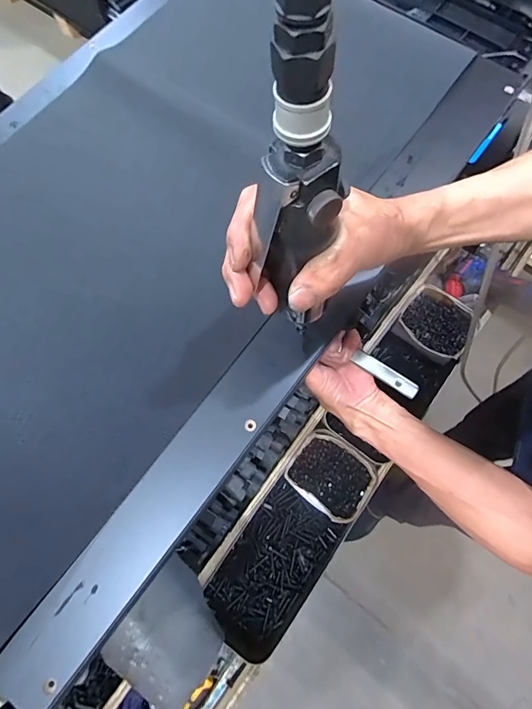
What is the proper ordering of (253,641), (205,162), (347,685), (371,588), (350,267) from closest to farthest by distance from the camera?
(350,267) < (205,162) < (253,641) < (347,685) < (371,588)

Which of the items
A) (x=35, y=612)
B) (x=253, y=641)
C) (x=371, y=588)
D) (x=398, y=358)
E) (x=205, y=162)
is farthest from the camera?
(x=371, y=588)

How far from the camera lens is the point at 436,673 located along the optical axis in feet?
3.534

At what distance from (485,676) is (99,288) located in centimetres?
132.6

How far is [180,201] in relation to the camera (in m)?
0.528

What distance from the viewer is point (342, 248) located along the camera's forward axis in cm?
24.8

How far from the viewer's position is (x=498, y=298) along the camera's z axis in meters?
0.739

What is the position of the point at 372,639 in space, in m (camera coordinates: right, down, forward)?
(0.279, 0.739, 1.090)

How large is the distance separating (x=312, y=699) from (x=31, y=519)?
36.65 inches

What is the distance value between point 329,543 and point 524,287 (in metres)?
0.540

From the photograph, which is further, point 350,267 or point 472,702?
point 472,702

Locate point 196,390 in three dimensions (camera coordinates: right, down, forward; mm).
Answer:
(-71, 36, 425)

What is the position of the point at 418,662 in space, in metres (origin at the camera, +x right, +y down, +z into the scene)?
(0.396, 0.795, 1.086)

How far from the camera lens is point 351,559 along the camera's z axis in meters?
1.181

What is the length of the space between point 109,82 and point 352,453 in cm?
60.3

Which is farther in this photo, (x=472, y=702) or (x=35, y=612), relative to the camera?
(x=472, y=702)

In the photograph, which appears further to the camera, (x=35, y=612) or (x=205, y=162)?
(x=205, y=162)

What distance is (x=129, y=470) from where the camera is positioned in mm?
412

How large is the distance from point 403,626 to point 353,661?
6.66 inches

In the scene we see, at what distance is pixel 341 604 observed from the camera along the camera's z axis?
1.116 meters

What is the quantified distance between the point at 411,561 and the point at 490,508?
0.928 m

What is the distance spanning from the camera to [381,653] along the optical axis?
1081 millimetres

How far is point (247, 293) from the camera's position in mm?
266
